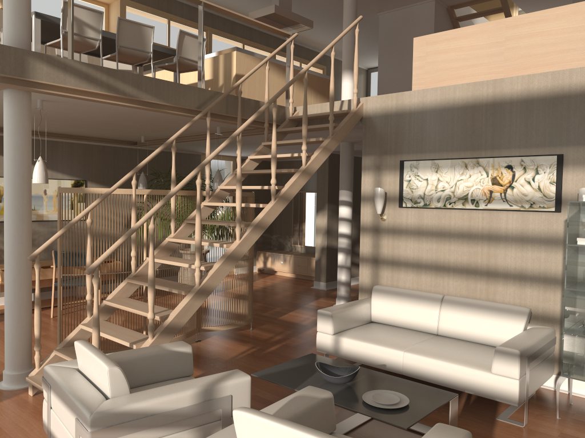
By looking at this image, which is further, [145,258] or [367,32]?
[367,32]

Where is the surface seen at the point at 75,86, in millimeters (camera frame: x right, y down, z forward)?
(-1816, -1110, 4233)

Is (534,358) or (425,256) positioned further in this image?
(425,256)

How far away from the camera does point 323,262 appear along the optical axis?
8.83 metres

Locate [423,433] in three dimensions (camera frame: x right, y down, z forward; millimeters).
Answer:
(882, 1453, 3421)

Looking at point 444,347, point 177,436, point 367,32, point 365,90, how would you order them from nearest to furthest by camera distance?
point 177,436
point 444,347
point 367,32
point 365,90

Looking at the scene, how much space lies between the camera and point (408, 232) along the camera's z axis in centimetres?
521

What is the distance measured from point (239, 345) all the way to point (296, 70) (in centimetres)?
443

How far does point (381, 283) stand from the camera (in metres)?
5.44

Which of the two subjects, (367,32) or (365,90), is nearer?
(367,32)

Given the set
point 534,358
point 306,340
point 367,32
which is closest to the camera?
point 534,358

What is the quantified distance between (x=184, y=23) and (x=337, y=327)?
271 inches

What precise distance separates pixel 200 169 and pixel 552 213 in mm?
2967

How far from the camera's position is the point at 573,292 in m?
3.86

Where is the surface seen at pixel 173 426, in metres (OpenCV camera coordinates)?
(-0.60, 1.06, 2.57)

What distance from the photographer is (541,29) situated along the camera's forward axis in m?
4.52

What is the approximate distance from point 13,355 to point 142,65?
14.4 ft

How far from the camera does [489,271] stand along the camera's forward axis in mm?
4668

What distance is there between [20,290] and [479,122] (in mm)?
4244

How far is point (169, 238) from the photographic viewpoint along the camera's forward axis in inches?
187

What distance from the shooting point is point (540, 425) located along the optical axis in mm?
3605

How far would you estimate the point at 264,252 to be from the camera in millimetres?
10477

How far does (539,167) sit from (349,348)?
2.26 metres
